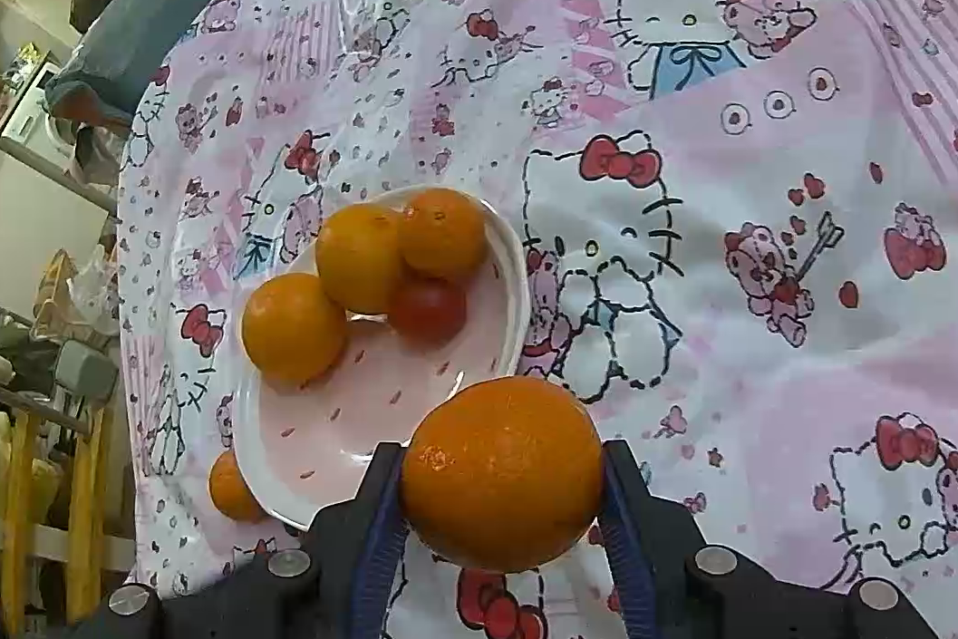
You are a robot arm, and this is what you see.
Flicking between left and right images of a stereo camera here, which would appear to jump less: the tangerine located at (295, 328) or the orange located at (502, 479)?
the tangerine
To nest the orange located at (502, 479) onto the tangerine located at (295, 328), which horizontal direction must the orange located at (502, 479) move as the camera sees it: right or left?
left
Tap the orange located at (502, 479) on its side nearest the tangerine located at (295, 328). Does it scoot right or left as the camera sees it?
right
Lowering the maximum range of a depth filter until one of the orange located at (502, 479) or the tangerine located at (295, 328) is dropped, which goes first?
the tangerine
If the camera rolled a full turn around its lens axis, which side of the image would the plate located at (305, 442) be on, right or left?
left
